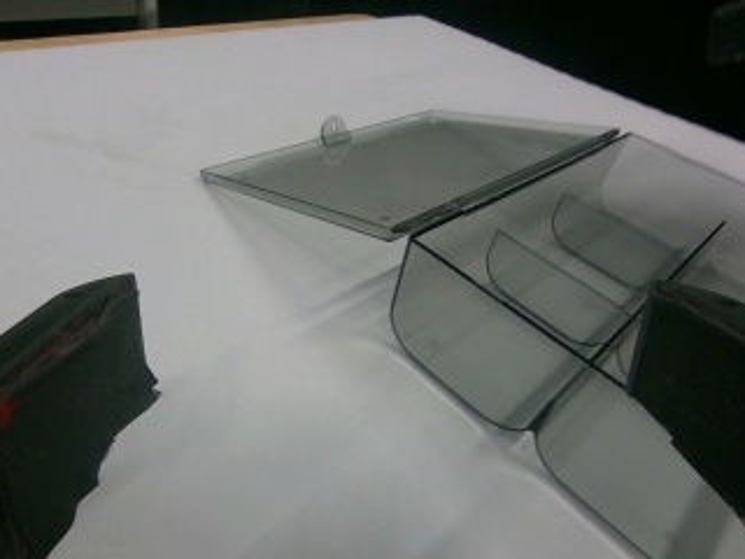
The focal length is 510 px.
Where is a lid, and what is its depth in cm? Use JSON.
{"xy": [385, 178], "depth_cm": 27.5}
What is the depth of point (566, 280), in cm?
22.8
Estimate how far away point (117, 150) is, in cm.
25.7
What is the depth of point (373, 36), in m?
0.49
